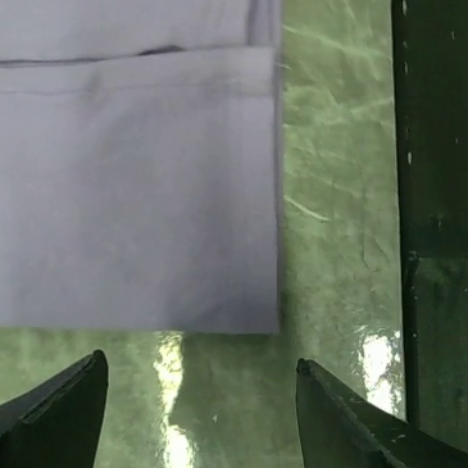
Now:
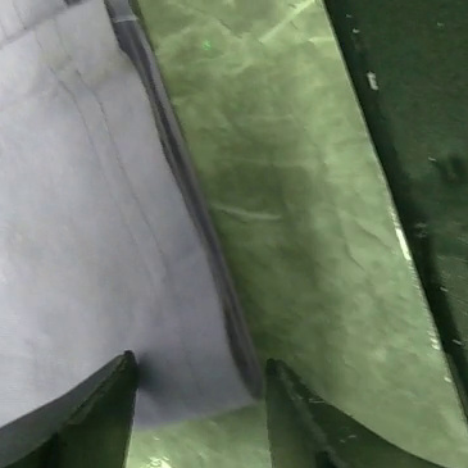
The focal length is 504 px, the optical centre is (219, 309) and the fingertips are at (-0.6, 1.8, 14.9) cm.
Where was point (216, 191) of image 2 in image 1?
[291, 189]
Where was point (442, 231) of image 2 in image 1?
[425, 260]
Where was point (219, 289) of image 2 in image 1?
[277, 256]
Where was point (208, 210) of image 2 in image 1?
[282, 199]
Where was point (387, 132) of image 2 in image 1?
[409, 191]
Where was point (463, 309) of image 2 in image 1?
[424, 315]
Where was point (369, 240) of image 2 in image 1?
[378, 252]
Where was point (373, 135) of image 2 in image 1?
[400, 190]
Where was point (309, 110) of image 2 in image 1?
[366, 161]
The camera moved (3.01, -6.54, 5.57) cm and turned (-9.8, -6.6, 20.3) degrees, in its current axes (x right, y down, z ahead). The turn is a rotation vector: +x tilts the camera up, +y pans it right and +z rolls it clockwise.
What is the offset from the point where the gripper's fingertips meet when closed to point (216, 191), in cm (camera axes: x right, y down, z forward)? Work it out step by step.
Match in image 1: (291, 189)
Lens distortion: small
With the camera's turn undone = (291, 189) rotated by (9.8, 6.6, -20.3) degrees = (290, 61)
Parallax in y = 61 − 191 = -130 px
Pixels from centre = 61 − 309 = -248 px
Depth = (focal length × move down − pixels from centre × move ahead) ÷ parallax = (504 × (-6.54) − (-248) × 5.57) ÷ (-130) = (-3296.16 − (-1381.36)) ÷ (-130) = -1914.8 ÷ (-130) = 14.7 cm
Right of the camera = (x − centre x) × depth ÷ focal length = (216 − 219) × 14.7 ÷ 504 = -0.1 cm
Down from the camera = (y − centre y) × depth ÷ focal length = (191 − 309) × 14.7 ÷ 504 = -3.4 cm
Offset = (right, down, depth) − fingertips = (-0.1, -3.4, 14.7) − (-0.6, 1.8, 14.9) = (0.5, -5.2, -0.2) cm
Between the fingers? no
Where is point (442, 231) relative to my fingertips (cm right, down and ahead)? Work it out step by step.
Match in image 1: (425, 260)
Lens distortion: small
With the camera's turn undone = (425, 260) rotated by (9.8, 6.6, -20.3) degrees = (457, 79)
Parallax in y = 79 − 231 = -152 px
Pixels from centre = 79 − 309 = -230 px
Depth = (focal length × move down − pixels from centre × move ahead) ÷ parallax = (504 × (-6.54) − (-230) × 5.57) ÷ (-152) = (-3296.16 − (-1281.1)) ÷ (-152) = -2015.06 ÷ (-152) = 13.3 cm
Right of the camera = (x − centre x) × depth ÷ focal length = (442 − 219) × 13.3 ÷ 504 = 5.9 cm
Down from the camera = (y − centre y) × depth ÷ focal length = (231 − 309) × 13.3 ÷ 504 = -2.1 cm
Offset = (right, down, depth) − fingertips = (5.9, -2.1, 13.3) − (-0.6, 1.8, 14.9) = (6.5, -3.9, -1.6) cm
Between the fingers? no
